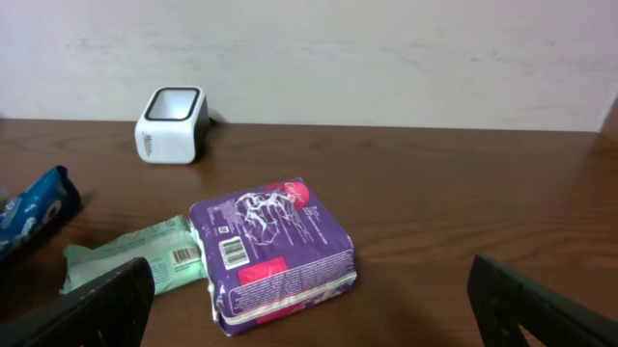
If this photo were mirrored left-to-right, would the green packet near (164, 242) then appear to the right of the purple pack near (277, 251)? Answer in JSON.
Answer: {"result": "yes"}
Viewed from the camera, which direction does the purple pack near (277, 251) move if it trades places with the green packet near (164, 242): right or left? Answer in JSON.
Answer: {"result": "left"}
